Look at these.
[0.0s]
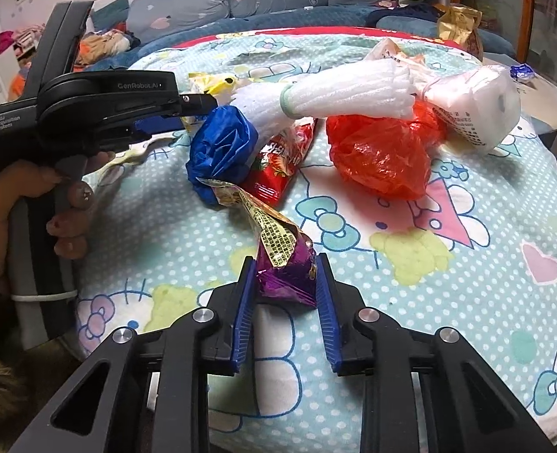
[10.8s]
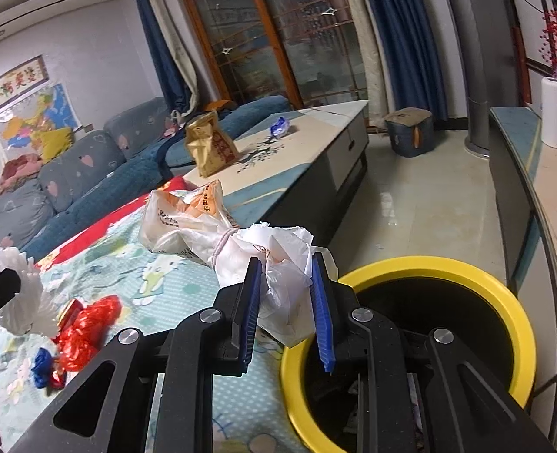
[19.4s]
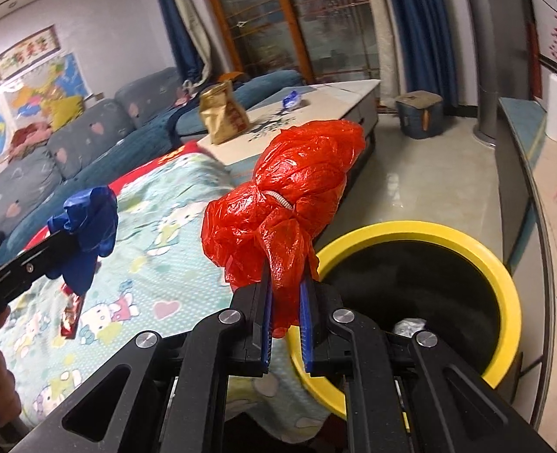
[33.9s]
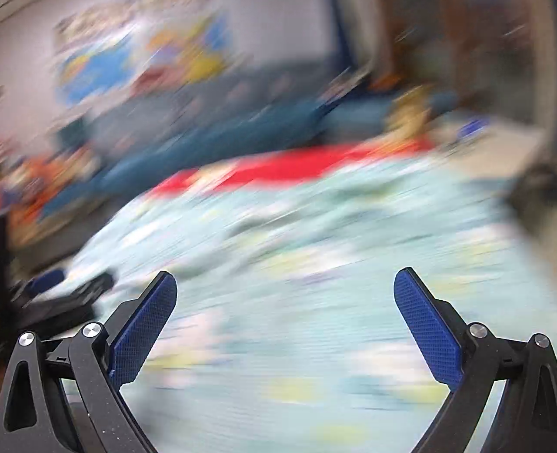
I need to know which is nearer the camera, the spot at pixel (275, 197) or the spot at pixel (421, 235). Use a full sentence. In the comparison between the spot at pixel (275, 197) and the spot at pixel (421, 235), the closer to the camera is the spot at pixel (421, 235).
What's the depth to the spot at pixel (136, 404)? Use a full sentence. Seen from the camera, the spot at pixel (136, 404) lies at a depth of 19.3 cm.
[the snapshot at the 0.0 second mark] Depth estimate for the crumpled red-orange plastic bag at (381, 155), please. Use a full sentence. The depth of the crumpled red-orange plastic bag at (381, 155) is 12.5 cm.
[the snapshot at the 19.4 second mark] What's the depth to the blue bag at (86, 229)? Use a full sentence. The distance between the lens and the blue bag at (86, 229) is 12.6 cm.
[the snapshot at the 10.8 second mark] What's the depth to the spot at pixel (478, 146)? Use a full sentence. The distance between the lens and the spot at pixel (478, 146) is 122.8 cm.
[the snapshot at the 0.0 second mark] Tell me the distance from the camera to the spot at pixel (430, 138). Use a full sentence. The spot at pixel (430, 138) appears at a camera distance of 15.6 cm.
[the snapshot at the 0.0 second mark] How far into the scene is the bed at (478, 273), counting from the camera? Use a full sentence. The bed at (478, 273) appears at a camera distance of 11.1 cm.
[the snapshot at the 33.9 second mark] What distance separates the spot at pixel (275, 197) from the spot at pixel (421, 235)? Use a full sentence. Taking depth into account, the spot at pixel (275, 197) and the spot at pixel (421, 235) are 25.1 cm apart.
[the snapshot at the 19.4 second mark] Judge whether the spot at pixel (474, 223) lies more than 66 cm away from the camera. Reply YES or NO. YES.
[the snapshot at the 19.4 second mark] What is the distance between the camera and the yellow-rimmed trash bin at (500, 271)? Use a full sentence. Measured from the camera, the yellow-rimmed trash bin at (500, 271) is 23.3 cm away.
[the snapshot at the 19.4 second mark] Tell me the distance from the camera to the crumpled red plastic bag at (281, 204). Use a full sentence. The crumpled red plastic bag at (281, 204) lies at roughly 12.1 cm from the camera.
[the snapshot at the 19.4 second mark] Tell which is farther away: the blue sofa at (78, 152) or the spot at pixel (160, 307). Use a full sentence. Of the blue sofa at (78, 152) and the spot at pixel (160, 307), the one sitting further away is the blue sofa at (78, 152).
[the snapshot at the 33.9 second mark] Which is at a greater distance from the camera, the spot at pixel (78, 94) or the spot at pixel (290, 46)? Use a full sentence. Between the spot at pixel (78, 94) and the spot at pixel (290, 46), the more distant from the lens is the spot at pixel (290, 46).
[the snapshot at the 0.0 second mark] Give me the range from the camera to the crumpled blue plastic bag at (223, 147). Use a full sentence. Seen from the camera, the crumpled blue plastic bag at (223, 147) lies at a depth of 14.5 cm.
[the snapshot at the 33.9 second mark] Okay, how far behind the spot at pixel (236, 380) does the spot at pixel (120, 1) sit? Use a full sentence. Seen from the camera, the spot at pixel (120, 1) lies further off than the spot at pixel (236, 380) by about 144.8 cm.
